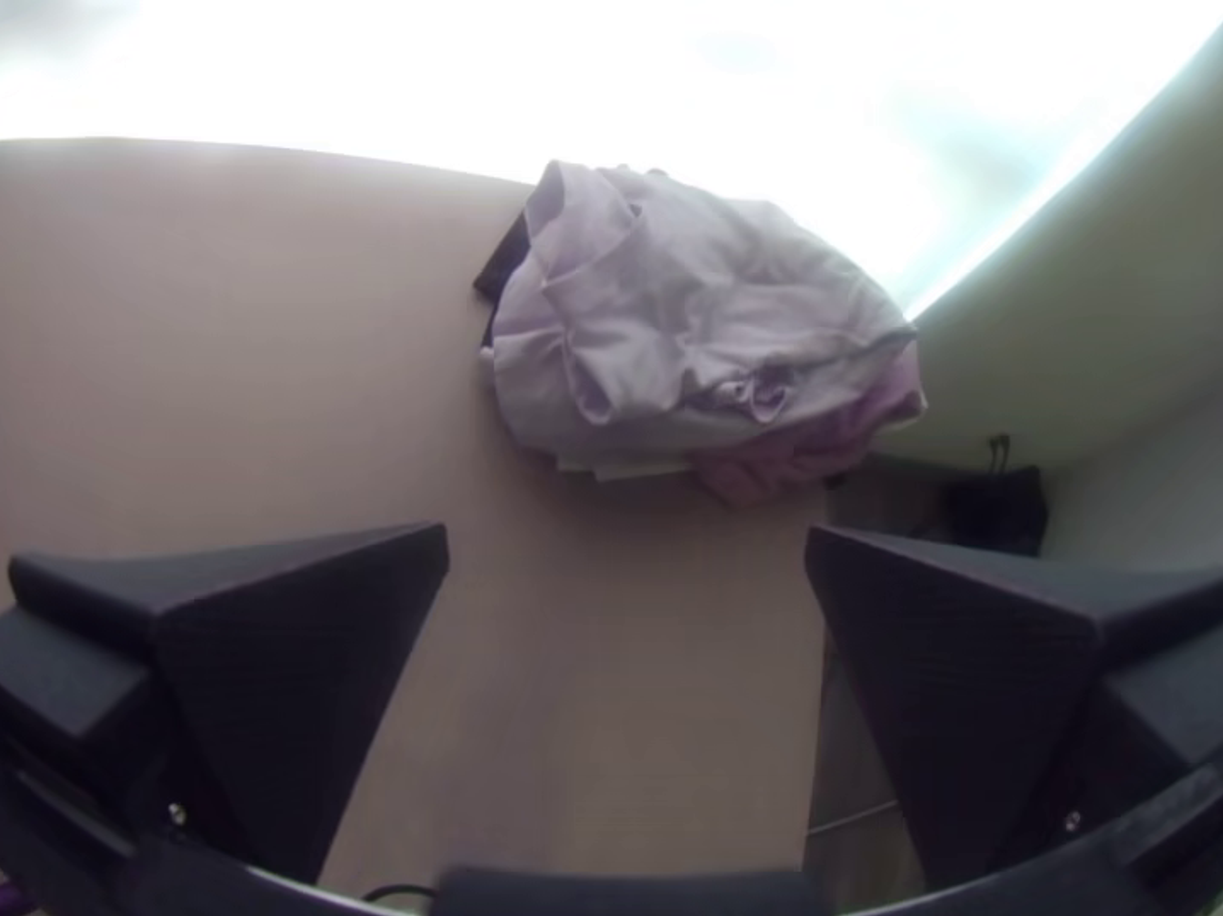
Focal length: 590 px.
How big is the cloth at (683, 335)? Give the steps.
Real size ≈ 30.6 cm
Edges: (503, 287), (893, 391)
Size in pixels = √((893 − 503)² + (391 − 287)²) = 404 px
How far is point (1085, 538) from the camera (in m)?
1.242
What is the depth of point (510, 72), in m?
0.563
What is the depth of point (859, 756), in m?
1.198
